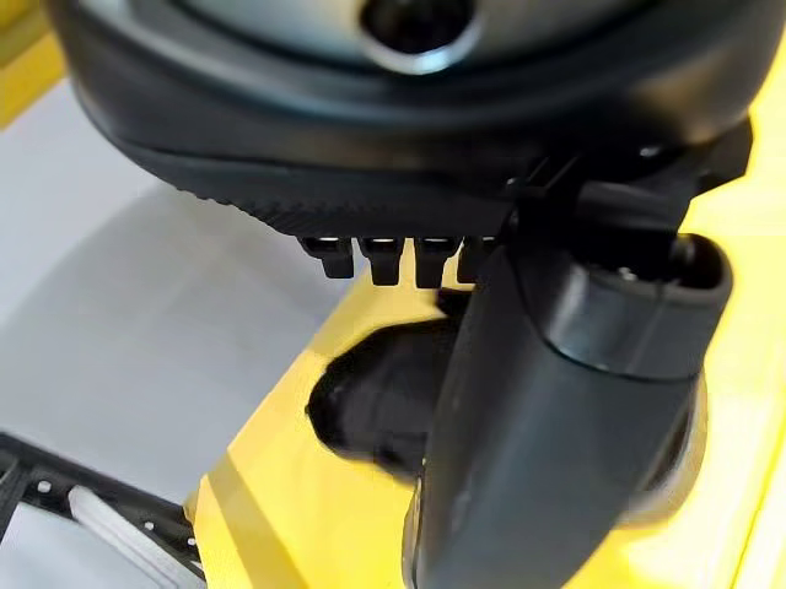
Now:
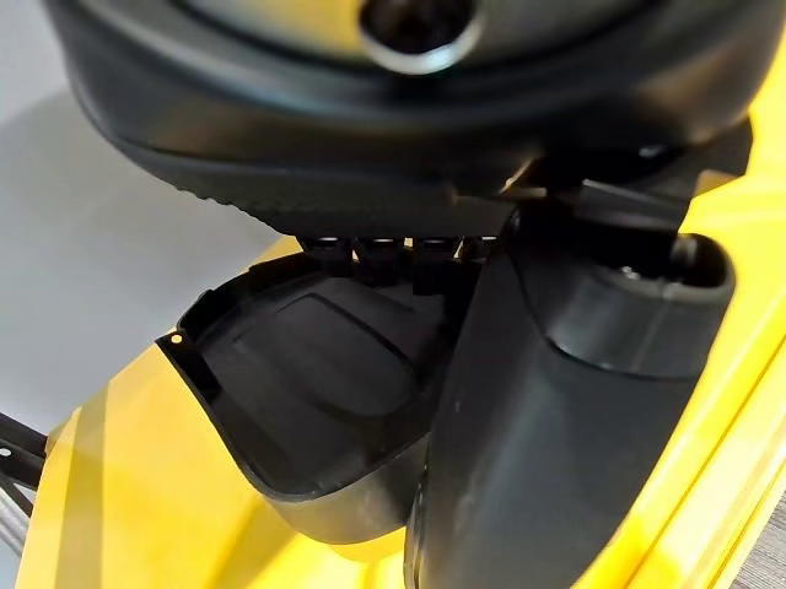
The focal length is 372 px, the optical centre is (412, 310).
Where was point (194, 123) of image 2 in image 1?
on the gripper
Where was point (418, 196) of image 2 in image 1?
on the gripper
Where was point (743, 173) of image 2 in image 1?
on the gripper
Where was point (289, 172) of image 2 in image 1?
on the gripper
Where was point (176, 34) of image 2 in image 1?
on the gripper
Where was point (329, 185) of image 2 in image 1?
on the gripper
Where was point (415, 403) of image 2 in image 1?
hidden
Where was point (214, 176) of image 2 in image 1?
on the gripper
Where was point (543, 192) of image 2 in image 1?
on the gripper
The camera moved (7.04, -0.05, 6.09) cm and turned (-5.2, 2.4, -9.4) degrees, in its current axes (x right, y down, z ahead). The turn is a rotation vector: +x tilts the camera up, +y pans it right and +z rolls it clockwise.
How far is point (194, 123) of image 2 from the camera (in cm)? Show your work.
In image 1: it moves with the camera, so can't triangulate
Depth by eye ≈ 4.8 cm
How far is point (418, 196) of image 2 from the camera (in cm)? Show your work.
In image 1: it moves with the camera, so can't triangulate
Depth by eye ≈ 6.1 cm
